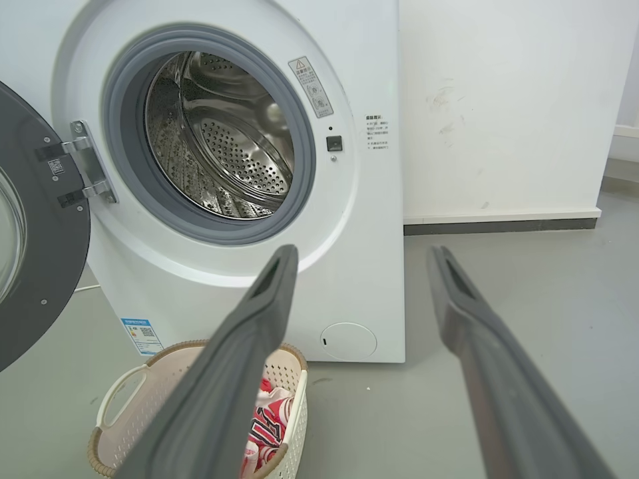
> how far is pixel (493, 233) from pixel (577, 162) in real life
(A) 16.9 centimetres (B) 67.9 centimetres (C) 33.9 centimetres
(C) 33.9 centimetres
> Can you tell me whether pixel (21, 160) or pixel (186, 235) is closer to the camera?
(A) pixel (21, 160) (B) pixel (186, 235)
(A) pixel (21, 160)
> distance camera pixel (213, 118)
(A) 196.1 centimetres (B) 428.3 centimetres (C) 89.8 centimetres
(C) 89.8 centimetres
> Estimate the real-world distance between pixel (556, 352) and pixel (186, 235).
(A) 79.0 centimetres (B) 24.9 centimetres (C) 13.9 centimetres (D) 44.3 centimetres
(A) 79.0 centimetres
